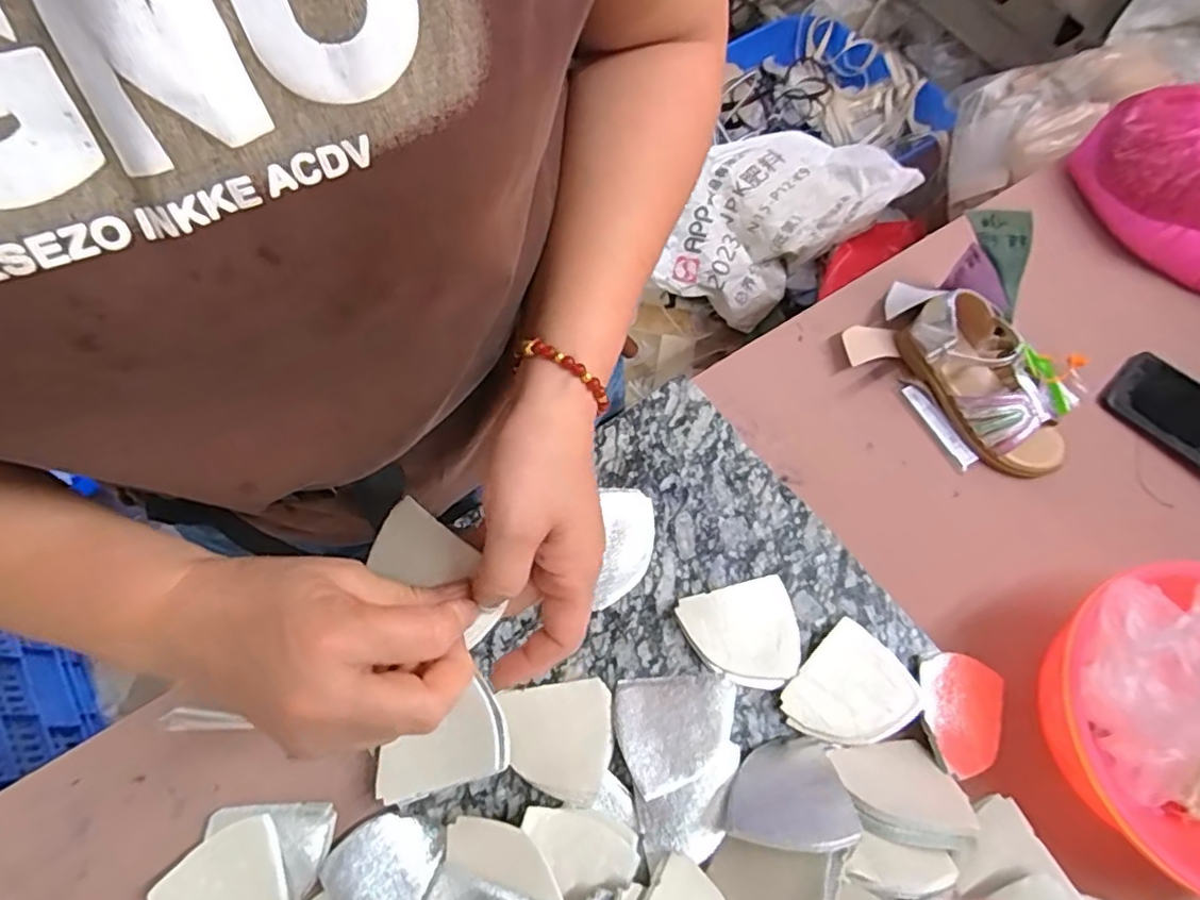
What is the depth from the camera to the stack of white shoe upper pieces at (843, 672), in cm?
43.3
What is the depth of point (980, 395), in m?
0.492
